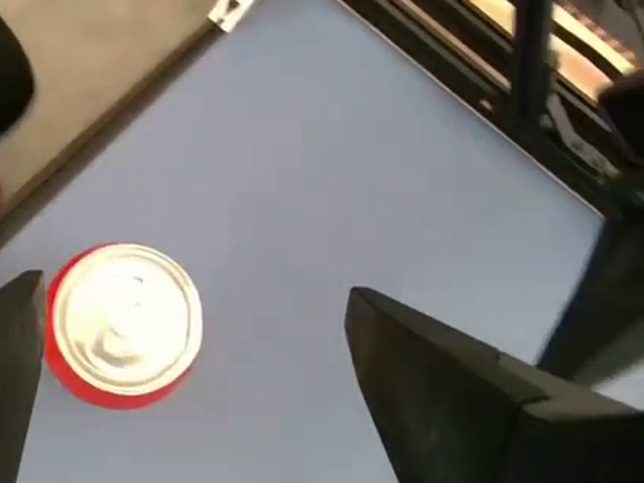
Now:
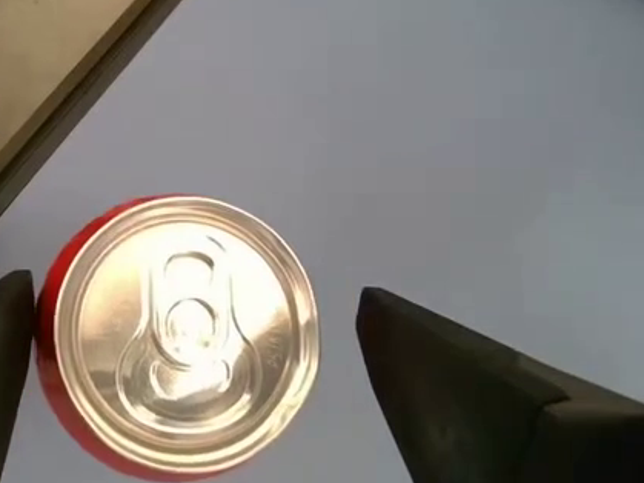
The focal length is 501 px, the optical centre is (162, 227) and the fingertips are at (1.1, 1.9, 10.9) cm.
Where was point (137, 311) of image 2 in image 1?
[98, 311]
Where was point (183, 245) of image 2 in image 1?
[132, 276]
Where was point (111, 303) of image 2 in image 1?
[84, 307]
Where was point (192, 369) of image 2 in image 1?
[129, 339]
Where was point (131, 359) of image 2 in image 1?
[94, 335]
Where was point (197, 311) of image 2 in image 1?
[133, 307]
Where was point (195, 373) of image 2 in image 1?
[131, 341]
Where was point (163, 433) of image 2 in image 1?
[112, 377]
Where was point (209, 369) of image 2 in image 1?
[140, 338]
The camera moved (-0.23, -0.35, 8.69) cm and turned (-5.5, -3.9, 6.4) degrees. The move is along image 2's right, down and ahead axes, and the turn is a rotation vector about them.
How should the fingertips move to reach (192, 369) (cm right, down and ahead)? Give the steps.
Same point in image 1: (129, 339)
Lens distortion: small
Corrected for the turn = (129, 339) rotated by (5.5, 3.9, -6.4) degrees = (173, 290)
Disparity in y = 290 - 369 = -79 px
Pixels from centre = 290 - 227 = 63 px
Depth = (focal length * move down - pixels from centre * move ahead) / disparity = (501 * (-0.35) - 63 * 8.69) / (-79) = (-175.35 - 547.47) / (-79) = -722.82 / (-79) = 9.1 cm
Right of the camera = (x - centre x) * depth / focal length = (192 - 162) * 9.1 / 501 = 0.5 cm
Down from the camera = (y - centre y) * depth / focal length = (369 - 227) * 9.1 / 501 = 2.6 cm
From the fingertips = (right, down, depth) - fingertips = (0.5, 2.6, 9.1) - (1.1, 1.9, 10.9) = (-0.6, 0.7, -1.8) cm
Between the fingers? yes
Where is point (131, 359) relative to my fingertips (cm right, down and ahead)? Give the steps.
Same point in image 1: (94, 335)
Lens distortion: small
Corrected for the turn = (94, 335) rotated by (5.5, 3.9, -6.4) degrees = (139, 290)
Disparity in y = 290 - 359 = -69 px
Pixels from centre = 290 - 227 = 63 px
Depth = (focal length * move down - pixels from centre * move ahead) / disparity = (501 * (-0.35) - 63 * 8.69) / (-69) = (-175.35 - 547.47) / (-69) = -722.82 / (-69) = 10.5 cm
Right of the camera = (x - centre x) * depth / focal length = (131 - 162) * 10.5 / 501 = -0.6 cm
Down from the camera = (y - centre y) * depth / focal length = (359 - 227) * 10.5 / 501 = 2.8 cm
From the fingertips = (right, down, depth) - fingertips = (-0.6, 2.8, 10.5) - (1.1, 1.9, 10.9) = (-1.7, 0.9, -0.4) cm
Between the fingers? yes
